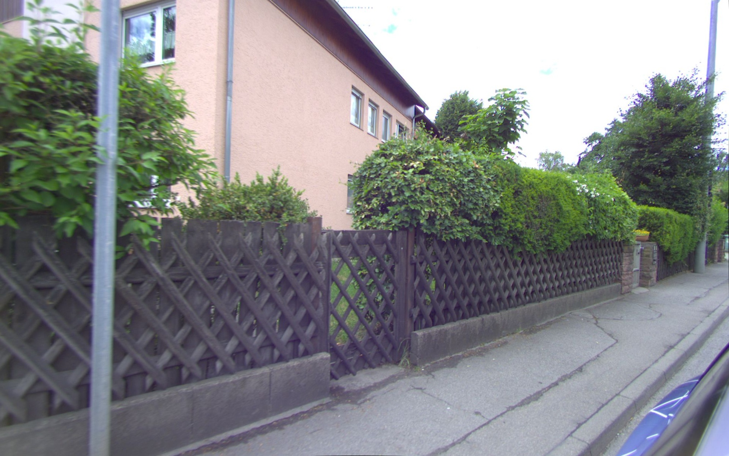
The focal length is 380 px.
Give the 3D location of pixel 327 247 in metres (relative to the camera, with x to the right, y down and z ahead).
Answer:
(-0.24, 0.17, 2.84)

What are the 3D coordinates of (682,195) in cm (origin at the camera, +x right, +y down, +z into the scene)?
(923, -77, 1078)

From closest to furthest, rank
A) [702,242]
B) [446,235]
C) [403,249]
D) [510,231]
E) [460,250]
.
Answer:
[403,249]
[446,235]
[460,250]
[510,231]
[702,242]

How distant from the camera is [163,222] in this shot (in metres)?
2.23

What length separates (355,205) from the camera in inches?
158

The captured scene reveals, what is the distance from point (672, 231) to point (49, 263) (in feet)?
37.7

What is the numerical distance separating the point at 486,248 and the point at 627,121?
32.5 ft

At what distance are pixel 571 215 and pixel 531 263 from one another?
86 cm

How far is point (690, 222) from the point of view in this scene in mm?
10055

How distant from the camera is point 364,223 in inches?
154

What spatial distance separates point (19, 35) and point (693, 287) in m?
11.7

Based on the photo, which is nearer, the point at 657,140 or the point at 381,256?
the point at 381,256

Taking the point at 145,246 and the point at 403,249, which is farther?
the point at 403,249

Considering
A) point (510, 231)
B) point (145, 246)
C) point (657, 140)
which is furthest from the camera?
point (657, 140)

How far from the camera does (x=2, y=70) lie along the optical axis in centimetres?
187

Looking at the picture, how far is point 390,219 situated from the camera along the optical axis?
361 cm

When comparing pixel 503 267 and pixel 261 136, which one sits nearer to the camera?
pixel 503 267

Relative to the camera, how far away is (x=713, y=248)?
46.9 feet

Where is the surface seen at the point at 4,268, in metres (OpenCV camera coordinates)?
(-1.63, 0.20, 1.73)

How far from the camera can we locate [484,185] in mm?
4047

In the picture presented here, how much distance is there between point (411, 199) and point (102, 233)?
2.45 meters

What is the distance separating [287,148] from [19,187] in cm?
700

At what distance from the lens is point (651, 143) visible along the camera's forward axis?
10894 millimetres
